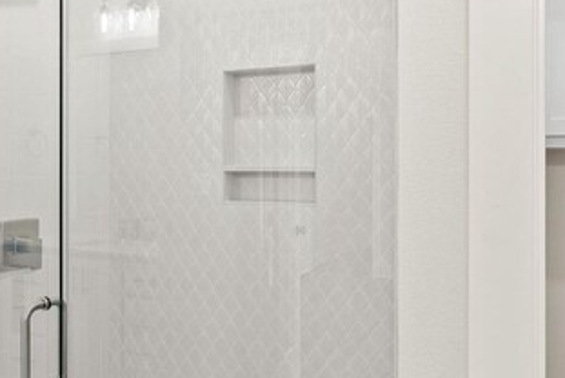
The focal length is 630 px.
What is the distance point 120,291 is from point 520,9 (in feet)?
3.18

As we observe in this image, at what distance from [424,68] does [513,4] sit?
0.55 ft

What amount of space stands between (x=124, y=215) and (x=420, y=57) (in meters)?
0.72

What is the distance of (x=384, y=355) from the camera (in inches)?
45.9

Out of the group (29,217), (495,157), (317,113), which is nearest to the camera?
(495,157)

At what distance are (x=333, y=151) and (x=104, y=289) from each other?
609mm

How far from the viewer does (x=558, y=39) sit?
2531mm

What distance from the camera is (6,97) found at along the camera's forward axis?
4.86ft

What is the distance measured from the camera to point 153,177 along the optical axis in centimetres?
136

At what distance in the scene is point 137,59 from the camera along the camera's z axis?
4.49 ft

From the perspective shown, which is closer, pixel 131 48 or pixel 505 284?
pixel 505 284

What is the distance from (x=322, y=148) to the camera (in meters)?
1.22

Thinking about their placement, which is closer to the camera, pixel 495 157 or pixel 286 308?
pixel 495 157

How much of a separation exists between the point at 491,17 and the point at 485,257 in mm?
385

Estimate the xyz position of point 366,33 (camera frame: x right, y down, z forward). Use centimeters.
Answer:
(15, -29, 118)

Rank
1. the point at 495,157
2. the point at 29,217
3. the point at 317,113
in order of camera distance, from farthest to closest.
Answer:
the point at 29,217 → the point at 317,113 → the point at 495,157

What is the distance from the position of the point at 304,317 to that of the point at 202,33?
2.02 feet

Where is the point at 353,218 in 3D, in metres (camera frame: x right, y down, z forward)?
(0.13, 0.06, 1.20)

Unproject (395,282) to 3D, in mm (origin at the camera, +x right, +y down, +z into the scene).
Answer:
(197, 164, 1122)

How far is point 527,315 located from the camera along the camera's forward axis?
3.41 ft

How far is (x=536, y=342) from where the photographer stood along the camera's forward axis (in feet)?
3.45

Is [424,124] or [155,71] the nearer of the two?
[424,124]

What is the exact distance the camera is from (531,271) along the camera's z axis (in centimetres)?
105
